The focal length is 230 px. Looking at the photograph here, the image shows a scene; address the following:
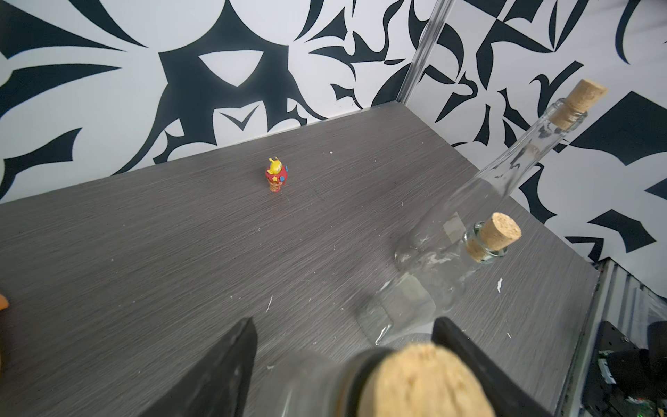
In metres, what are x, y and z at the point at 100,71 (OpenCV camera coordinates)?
(-0.345, -0.173, 0.336)

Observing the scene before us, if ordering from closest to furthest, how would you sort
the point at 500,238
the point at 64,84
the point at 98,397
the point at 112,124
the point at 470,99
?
the point at 500,238 → the point at 98,397 → the point at 64,84 → the point at 112,124 → the point at 470,99

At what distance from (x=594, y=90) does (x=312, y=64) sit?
495mm

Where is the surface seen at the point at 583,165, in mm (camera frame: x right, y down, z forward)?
(599, -79, 572)

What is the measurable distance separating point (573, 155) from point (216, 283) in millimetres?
833

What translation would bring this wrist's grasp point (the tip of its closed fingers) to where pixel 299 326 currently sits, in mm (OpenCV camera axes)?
(-59, 124, 250)

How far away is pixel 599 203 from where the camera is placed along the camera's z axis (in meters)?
0.575

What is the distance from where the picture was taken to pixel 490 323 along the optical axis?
42.1 centimetres

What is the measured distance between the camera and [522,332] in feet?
1.396

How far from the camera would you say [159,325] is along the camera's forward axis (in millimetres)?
306

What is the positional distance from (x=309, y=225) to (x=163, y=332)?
0.253 metres

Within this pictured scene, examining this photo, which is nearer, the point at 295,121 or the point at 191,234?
the point at 191,234

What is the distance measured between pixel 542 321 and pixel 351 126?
597 millimetres

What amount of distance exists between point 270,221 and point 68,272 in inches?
10.71

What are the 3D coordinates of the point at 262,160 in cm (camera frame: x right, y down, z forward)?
(-17.3, -8.2, 51.9)

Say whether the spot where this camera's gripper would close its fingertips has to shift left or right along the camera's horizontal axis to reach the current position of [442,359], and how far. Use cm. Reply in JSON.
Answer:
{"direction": "right", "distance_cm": 2.6}

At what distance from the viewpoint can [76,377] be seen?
26.2 cm

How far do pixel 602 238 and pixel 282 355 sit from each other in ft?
2.640

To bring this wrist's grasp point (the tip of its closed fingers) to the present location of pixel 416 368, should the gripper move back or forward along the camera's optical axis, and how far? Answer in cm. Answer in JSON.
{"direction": "back", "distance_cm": 4.3}

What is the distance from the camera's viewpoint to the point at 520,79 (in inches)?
23.87

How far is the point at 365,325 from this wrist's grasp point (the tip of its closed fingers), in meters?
0.287

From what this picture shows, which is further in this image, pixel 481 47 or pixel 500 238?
pixel 481 47

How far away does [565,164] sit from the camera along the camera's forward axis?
0.598m

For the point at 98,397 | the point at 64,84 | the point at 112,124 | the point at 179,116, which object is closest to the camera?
the point at 98,397

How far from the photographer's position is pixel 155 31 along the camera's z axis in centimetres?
34.4

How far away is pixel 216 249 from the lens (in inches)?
15.00

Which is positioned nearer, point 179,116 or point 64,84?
point 64,84
